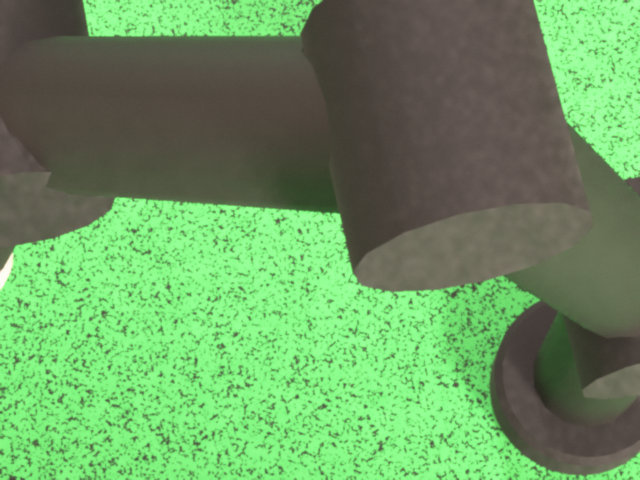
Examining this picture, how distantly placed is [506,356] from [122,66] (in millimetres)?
396

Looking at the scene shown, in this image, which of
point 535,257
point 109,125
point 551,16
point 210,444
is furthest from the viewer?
point 551,16

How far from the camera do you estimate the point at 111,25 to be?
39.15 inches

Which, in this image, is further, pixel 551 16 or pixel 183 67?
pixel 551 16

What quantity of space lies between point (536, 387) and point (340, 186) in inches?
16.31

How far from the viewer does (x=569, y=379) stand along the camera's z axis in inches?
32.25

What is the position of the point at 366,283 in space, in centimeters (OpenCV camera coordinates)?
(1.4, 1.3, 50.8)

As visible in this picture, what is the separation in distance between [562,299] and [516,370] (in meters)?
0.271

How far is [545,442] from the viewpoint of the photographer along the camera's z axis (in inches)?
34.67

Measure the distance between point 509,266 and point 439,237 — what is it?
50 mm

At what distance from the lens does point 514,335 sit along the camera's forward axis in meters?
0.899

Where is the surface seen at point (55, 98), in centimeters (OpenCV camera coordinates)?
(-8.9, -4.8, 56.7)

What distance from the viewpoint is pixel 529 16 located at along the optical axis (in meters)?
0.499

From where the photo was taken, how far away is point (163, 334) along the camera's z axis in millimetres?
935

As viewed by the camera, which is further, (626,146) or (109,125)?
(626,146)

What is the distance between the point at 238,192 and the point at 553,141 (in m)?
0.109

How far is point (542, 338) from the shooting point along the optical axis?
0.899 metres

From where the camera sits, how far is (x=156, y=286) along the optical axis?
0.943 m

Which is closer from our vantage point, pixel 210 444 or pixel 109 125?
pixel 109 125

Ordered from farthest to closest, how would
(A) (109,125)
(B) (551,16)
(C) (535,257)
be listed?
(B) (551,16), (A) (109,125), (C) (535,257)

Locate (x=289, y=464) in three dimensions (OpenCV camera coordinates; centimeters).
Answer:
(-1.7, 12.2, 91.2)

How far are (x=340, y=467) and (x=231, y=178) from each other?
0.407 metres

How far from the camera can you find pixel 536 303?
0.908 metres
